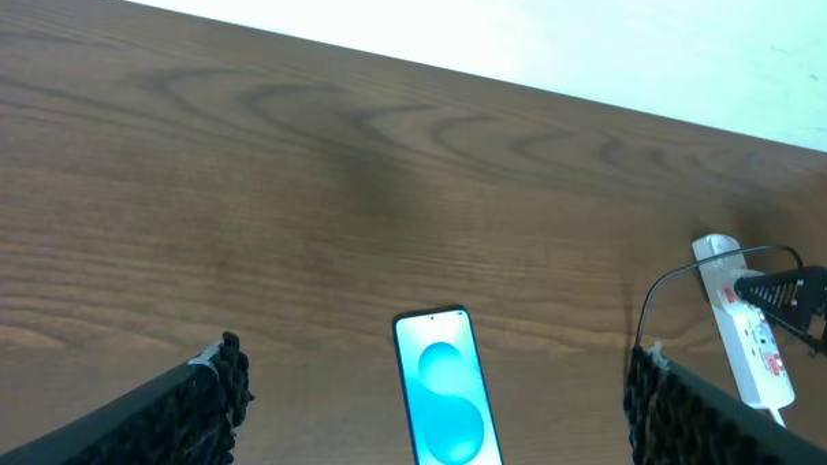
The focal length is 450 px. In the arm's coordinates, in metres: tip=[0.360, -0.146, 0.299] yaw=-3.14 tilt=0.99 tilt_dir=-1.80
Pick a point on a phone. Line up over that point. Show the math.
Phone: at (454, 436)
Spot straight below the gripper: (308, 433)
Error right in the picture ≈ 0.121 m
Error up in the picture ≈ 0.000 m
Picture right, in the arm's axes = (cos(yaw), sin(yaw)) = (cos(-3.14), sin(-3.14)) = (-1.000, -0.002)
Picture up, in the arm's axes = (-sin(yaw), cos(yaw)) = (0.002, -1.000)
Move = error right × picture right + error up × picture up = 0.121 × (-1.000, -0.002) + 0.000 × (0.002, -1.000) = (-0.121, 0.000) m
Target = tip + move = (0.360, -0.146) + (-0.121, 0.000) = (0.239, -0.146) m
Length of the move = √((-0.121)² + 0.000²) = 0.121 m
Already lined up (within 0.02 m)? 0.121 ≥ 0.02, so no
